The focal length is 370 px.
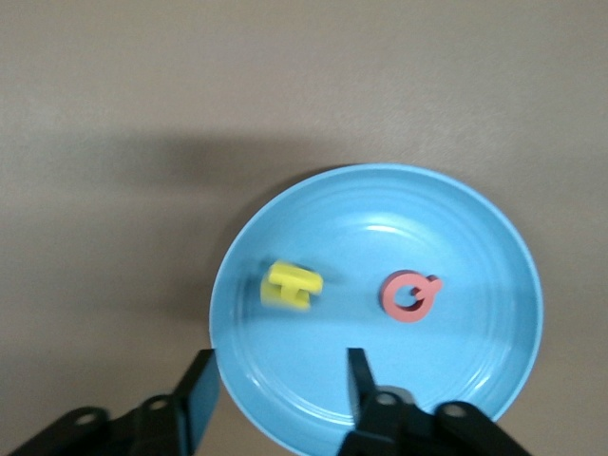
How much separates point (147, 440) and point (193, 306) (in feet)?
0.522

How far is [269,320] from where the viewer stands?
0.238 metres

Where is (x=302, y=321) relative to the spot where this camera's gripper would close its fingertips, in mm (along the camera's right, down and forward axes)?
(8, 0, 75)

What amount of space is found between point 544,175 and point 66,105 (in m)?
0.293

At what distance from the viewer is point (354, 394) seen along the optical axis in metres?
0.128

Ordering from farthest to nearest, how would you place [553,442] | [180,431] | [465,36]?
[553,442] → [465,36] → [180,431]

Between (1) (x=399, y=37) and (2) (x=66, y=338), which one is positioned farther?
(2) (x=66, y=338)

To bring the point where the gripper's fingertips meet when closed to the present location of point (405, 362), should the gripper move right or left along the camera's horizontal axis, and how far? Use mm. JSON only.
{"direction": "right", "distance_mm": 76}

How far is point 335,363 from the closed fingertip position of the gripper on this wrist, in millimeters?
91

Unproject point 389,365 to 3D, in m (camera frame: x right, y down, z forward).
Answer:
(0.055, 0.090, 0.243)

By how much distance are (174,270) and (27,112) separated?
130 mm

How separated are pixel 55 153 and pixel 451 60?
0.804 ft

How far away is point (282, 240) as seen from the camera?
22.6cm

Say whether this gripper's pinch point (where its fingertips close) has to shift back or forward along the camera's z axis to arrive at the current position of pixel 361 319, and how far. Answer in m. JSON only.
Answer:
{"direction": "forward", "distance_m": 0.074}

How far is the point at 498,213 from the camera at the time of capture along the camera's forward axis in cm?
20.1

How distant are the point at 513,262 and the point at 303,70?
166 millimetres

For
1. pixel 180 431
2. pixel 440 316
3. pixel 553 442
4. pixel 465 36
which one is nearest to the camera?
pixel 180 431

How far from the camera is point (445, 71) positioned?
21.1 cm

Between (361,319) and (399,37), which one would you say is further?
(361,319)

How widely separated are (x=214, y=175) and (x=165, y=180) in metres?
0.031

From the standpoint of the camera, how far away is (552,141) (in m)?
0.217

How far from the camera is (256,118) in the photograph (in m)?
0.219

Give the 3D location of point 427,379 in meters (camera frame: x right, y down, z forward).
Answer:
(0.080, 0.100, 0.243)

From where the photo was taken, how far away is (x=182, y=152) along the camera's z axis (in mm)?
224

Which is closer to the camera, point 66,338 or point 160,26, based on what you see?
point 160,26

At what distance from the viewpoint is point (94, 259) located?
23.9cm

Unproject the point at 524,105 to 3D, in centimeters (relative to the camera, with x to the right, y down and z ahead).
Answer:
(12.8, -7.3, 21.4)
